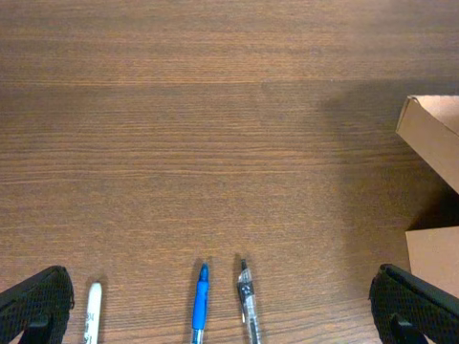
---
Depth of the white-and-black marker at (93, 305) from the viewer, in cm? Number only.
27.5

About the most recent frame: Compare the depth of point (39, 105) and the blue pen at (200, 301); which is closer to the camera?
blue pen at (200, 301)

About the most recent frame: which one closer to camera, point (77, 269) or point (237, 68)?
point (77, 269)

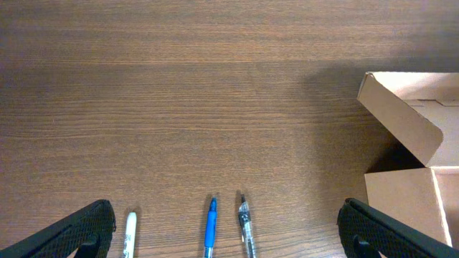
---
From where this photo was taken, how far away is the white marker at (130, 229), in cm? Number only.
27.6

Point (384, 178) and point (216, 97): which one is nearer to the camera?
point (384, 178)

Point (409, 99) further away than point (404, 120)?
yep

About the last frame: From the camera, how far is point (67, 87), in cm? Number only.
32.6

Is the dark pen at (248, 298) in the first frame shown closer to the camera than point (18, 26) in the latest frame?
yep

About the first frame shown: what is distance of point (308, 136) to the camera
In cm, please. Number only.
33.7

